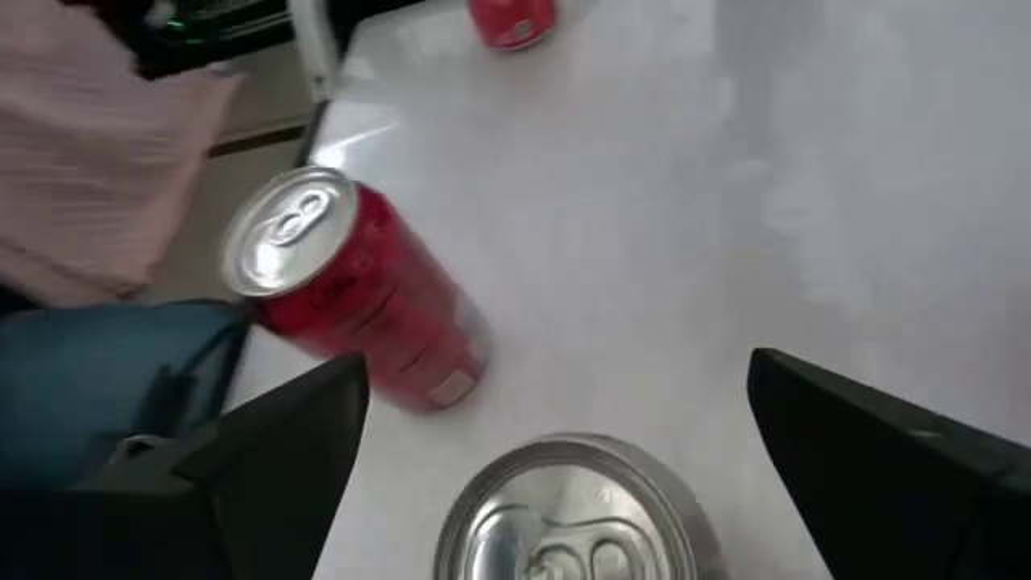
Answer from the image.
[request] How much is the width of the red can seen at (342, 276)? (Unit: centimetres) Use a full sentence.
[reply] The red can seen at (342, 276) is approximately 5.6 cm in width.
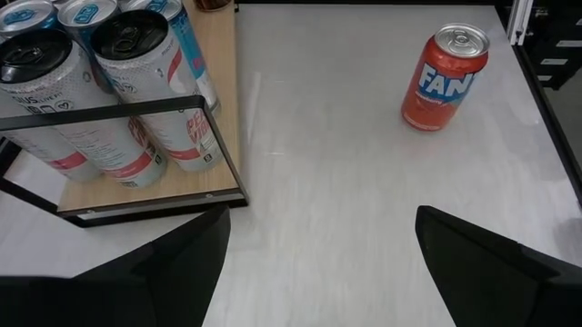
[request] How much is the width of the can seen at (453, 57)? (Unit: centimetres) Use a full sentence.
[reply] The can seen at (453, 57) is approximately 6.0 cm in width.
